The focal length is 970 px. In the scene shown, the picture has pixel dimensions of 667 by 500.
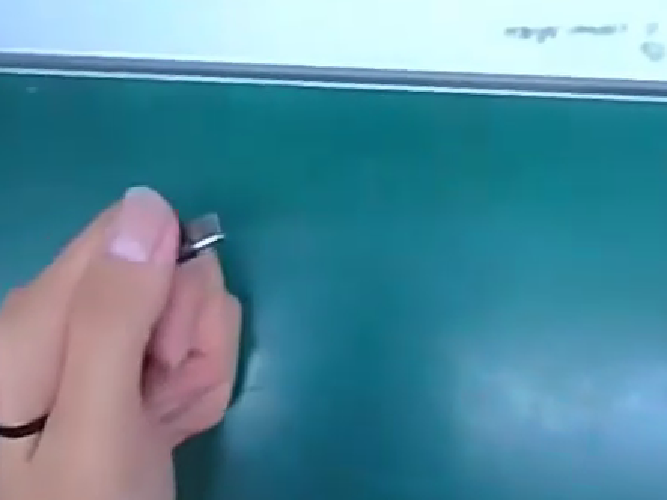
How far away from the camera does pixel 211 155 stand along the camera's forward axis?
437mm

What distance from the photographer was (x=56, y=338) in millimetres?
235

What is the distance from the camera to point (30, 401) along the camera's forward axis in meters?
0.235

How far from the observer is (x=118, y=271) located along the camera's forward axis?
235 millimetres

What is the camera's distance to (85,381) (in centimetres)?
23.1

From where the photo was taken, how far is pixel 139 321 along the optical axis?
0.235 meters

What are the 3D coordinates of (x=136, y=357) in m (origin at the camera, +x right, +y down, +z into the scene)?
(-0.048, 0.026, 0.234)

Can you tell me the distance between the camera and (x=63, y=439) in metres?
0.231

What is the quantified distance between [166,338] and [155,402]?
0.021 metres

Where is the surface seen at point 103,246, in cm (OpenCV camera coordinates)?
(-5.8, -0.1, 23.9)

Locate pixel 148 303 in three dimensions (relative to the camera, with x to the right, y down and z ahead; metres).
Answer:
(-0.046, 0.013, 0.236)

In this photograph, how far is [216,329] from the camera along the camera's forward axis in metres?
0.267

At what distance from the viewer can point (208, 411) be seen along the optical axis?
277mm
